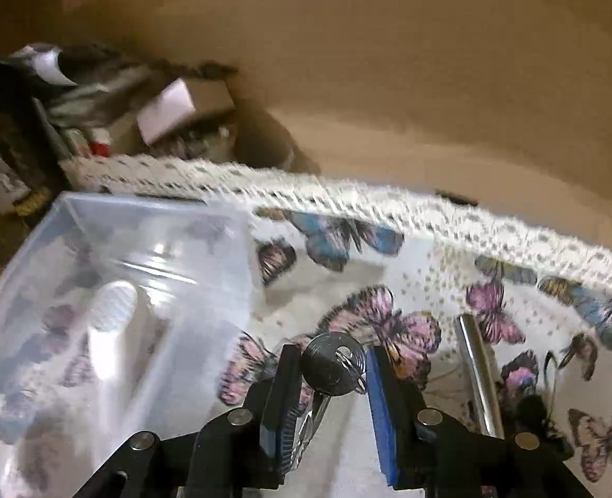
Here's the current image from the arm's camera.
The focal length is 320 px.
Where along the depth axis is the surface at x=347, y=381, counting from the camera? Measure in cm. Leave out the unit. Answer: 10.9
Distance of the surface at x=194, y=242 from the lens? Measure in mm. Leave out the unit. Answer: 184
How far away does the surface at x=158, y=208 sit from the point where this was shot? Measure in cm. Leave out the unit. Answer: 16.7
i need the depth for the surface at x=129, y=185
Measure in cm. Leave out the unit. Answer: 28.0
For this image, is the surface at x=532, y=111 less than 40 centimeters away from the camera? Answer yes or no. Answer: Yes
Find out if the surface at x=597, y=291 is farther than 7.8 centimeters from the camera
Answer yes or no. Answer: Yes
